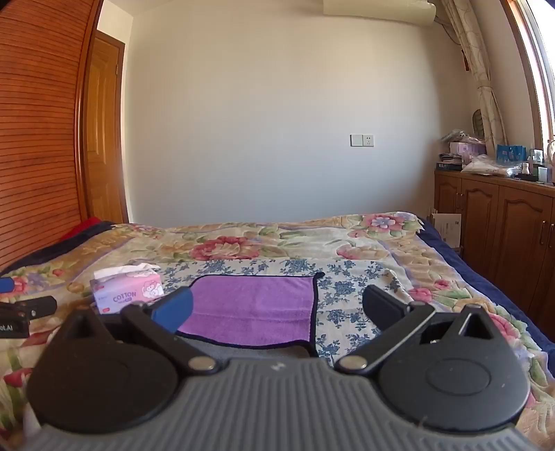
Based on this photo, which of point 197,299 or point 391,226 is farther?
point 391,226

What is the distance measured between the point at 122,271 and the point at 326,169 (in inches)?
61.84

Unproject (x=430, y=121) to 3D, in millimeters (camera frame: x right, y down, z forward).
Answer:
(1156, -801, 1589)

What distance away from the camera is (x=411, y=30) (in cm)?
140.2

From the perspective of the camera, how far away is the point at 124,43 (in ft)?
5.170

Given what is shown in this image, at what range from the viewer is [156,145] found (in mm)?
1850

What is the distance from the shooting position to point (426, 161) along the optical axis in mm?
1669

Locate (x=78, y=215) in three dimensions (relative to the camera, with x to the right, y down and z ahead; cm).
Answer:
(-92.8, -5.5, 92.4)

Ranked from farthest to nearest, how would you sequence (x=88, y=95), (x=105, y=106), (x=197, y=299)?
(x=105, y=106) > (x=88, y=95) > (x=197, y=299)

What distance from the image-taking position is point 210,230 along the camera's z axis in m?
1.100

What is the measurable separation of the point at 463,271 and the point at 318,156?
4.472 ft

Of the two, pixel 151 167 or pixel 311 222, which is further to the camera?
pixel 151 167

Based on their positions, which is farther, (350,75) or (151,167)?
(151,167)

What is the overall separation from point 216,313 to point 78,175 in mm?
1007

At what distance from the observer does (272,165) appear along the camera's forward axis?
5.951 feet

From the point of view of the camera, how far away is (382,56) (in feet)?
4.973

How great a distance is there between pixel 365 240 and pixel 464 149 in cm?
118.1

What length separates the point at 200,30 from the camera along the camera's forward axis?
1578 millimetres

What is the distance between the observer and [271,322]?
41.1cm

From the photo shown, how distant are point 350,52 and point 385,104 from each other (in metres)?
0.478

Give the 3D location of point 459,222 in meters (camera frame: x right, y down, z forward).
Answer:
(1.148, -0.029, 1.344)

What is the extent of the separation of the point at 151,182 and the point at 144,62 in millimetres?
1106

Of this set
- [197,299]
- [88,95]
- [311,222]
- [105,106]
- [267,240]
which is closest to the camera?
[197,299]
